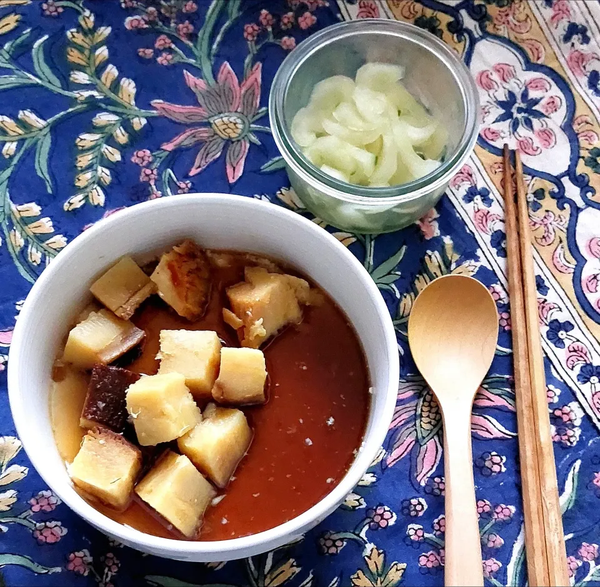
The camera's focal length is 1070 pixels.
the sweet potato chunk @ (177, 492) span across - 3cm.
real distance the roasted sweet potato piece @ (265, 304) to the wooden chopstick @ (540, 398) - 14cm.
the white ceramic bowl @ (217, 234) real width - 16cm.
the glass jar grasp width - 10cm.
depth to the sweet potato chunk @ (177, 492) - 44cm.
